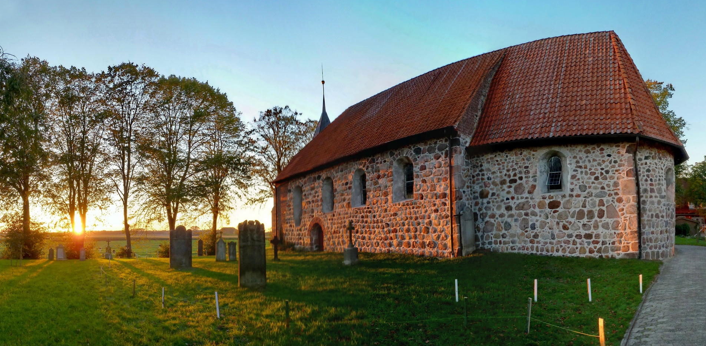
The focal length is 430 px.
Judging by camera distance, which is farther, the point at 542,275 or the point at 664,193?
the point at 664,193

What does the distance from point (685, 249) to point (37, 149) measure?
76.2 ft

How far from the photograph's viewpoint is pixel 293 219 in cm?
2401

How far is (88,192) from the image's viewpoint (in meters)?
25.2

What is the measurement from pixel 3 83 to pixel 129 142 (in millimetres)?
17655

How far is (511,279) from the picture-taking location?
10800 mm

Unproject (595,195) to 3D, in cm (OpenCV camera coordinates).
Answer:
(740, 69, 1311)

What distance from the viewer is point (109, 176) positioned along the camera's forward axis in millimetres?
25985

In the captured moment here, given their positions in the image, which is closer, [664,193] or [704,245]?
[664,193]

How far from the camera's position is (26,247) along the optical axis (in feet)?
68.9

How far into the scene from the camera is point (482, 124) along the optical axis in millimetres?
15307

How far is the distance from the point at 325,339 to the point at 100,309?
508 centimetres

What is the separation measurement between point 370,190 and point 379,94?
8249 millimetres

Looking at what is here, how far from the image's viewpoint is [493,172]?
14677mm

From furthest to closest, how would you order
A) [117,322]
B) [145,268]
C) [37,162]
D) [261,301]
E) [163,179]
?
1. [163,179]
2. [37,162]
3. [145,268]
4. [261,301]
5. [117,322]

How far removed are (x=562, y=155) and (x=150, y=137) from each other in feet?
76.1

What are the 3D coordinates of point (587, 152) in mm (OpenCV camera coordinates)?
(7268, -645, 13301)

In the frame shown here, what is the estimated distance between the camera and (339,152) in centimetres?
1982

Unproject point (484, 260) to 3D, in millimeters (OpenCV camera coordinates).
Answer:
(4001, 2687, 13050)

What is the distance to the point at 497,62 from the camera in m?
17.4

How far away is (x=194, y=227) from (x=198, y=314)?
72.6 ft

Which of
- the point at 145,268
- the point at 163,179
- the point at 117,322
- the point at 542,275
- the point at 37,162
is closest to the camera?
the point at 117,322
